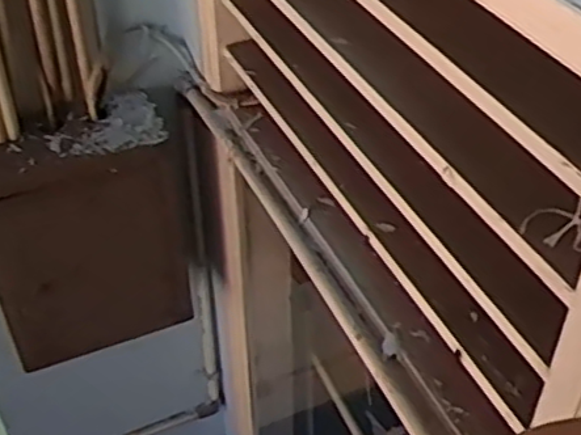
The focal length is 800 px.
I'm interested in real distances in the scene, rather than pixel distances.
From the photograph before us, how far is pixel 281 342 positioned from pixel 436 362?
989 mm

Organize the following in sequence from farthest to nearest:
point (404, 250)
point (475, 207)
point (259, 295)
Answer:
1. point (259, 295)
2. point (404, 250)
3. point (475, 207)

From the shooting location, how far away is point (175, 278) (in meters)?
1.307

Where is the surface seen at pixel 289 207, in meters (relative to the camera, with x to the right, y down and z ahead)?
(-0.002, -0.013, 1.033)

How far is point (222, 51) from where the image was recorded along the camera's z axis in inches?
44.80

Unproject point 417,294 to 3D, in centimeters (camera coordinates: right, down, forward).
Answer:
(13.2, 8.0, 82.9)

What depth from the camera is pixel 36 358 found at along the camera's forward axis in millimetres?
1279

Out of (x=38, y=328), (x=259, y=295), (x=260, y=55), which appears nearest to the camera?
(x=260, y=55)

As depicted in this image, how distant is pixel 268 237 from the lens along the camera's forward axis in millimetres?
1517

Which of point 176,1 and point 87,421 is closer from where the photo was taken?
point 176,1

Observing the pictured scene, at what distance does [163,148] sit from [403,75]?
371 millimetres

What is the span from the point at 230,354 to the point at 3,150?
0.760 m

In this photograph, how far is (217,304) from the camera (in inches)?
63.33

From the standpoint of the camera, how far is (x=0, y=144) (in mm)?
1148

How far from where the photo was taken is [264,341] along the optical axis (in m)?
1.758

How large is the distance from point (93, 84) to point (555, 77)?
75.6cm

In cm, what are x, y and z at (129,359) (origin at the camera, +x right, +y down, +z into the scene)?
(-33.0, 29.1, 162.9)

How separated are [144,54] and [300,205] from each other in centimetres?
40.0

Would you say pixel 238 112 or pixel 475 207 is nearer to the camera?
pixel 475 207

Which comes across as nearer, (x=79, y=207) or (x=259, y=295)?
(x=79, y=207)

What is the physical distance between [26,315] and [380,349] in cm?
63.2

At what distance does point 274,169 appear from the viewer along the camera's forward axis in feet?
3.458

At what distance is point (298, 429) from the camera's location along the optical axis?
207.2 cm
